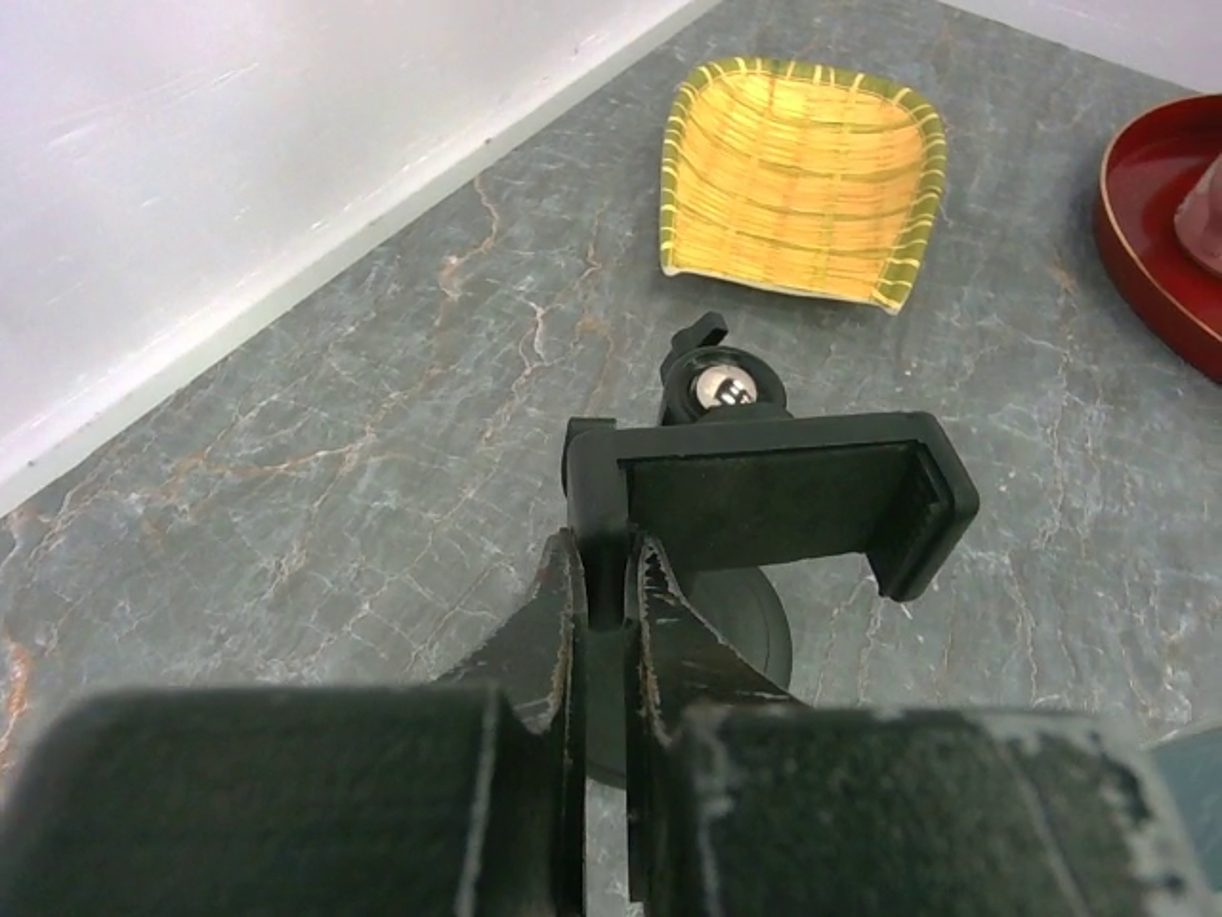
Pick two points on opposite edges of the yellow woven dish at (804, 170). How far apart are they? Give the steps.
Real size ≈ 15.9 cm
Opposite edges: (663, 156), (938, 203)
Size in the image = √((938 − 663)² + (203 − 156)²) = 279 px
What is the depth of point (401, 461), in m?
0.357
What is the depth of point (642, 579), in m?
0.118
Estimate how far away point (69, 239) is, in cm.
33.3
